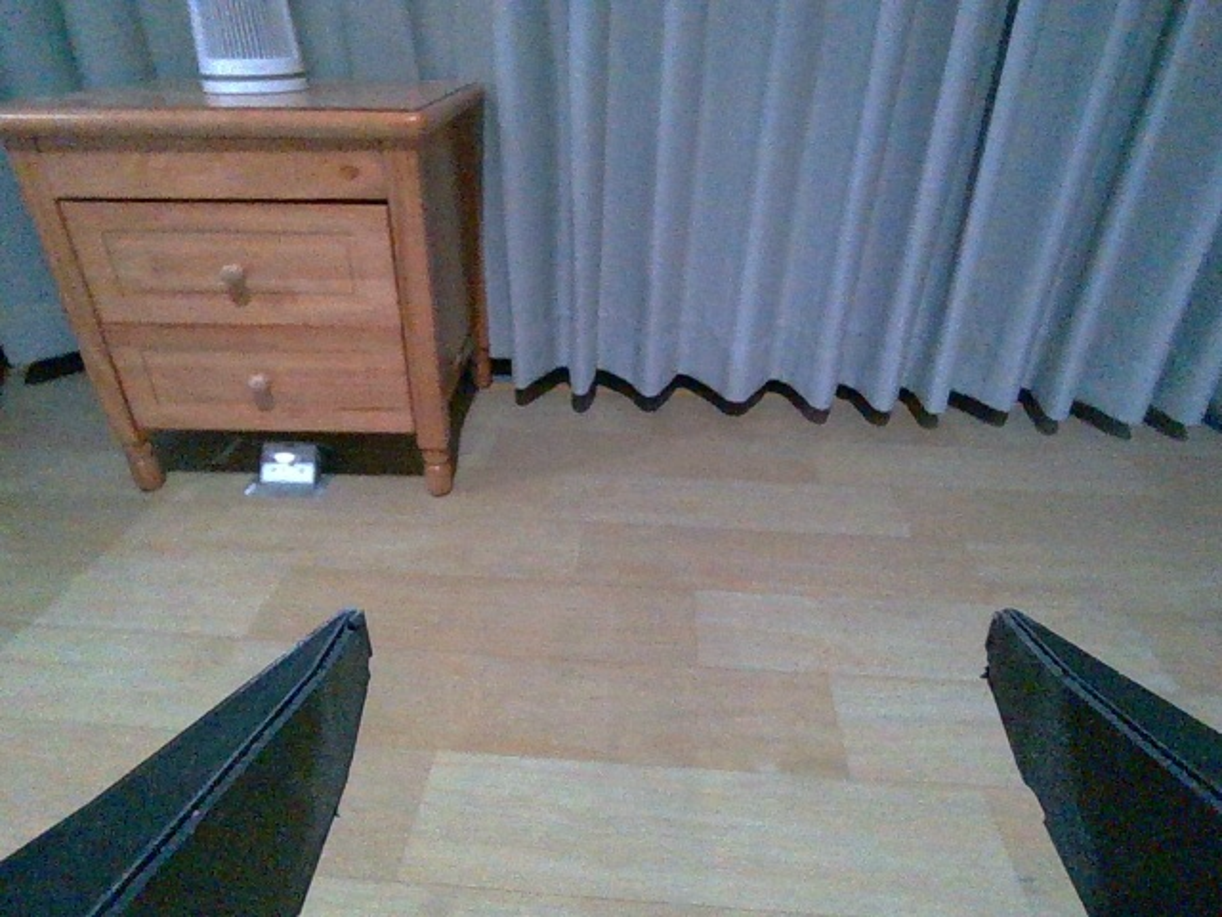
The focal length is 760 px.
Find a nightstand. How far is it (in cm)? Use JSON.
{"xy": [264, 256], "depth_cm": 88.3}
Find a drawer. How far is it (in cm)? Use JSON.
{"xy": [159, 262], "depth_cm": 89.2}
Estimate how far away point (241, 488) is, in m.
1.094
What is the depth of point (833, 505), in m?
1.089
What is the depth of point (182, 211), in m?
0.860
